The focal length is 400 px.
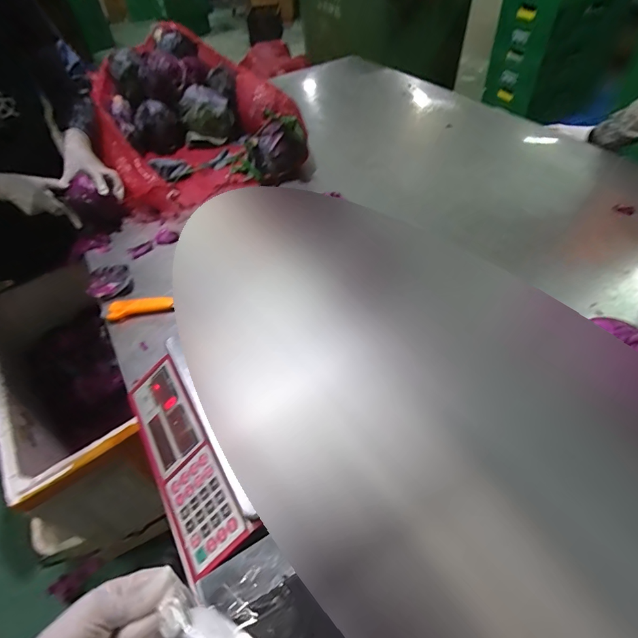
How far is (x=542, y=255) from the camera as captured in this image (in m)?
0.821

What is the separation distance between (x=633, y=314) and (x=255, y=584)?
2.432 feet

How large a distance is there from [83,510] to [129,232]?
635mm

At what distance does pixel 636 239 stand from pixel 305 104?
4.751ft

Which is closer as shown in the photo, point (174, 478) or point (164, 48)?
point (174, 478)

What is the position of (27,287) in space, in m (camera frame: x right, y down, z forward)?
(-0.828, -0.088, 1.129)

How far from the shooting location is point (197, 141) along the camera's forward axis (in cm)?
121.0

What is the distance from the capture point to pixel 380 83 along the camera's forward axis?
1.449 m

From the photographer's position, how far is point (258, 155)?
1.021 meters

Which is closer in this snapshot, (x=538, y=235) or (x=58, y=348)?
(x=538, y=235)

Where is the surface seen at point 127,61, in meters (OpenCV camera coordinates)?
(-0.550, -0.737, 1.142)

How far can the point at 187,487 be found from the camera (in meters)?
0.496

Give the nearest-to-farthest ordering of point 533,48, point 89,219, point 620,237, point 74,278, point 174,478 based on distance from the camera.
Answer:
point 174,478, point 620,237, point 89,219, point 74,278, point 533,48

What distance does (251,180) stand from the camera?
1056 mm

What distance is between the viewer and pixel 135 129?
1.167 metres

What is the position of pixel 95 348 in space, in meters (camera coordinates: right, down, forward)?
(-0.587, 0.078, 1.044)

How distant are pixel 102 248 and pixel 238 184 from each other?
0.370 metres

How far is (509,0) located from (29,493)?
9.561 ft

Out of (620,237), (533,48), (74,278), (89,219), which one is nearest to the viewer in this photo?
(620,237)

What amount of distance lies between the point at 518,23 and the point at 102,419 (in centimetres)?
269.7

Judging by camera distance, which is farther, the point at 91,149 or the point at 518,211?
the point at 91,149

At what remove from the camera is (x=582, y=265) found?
31.19 inches

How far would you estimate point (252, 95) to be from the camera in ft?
3.343
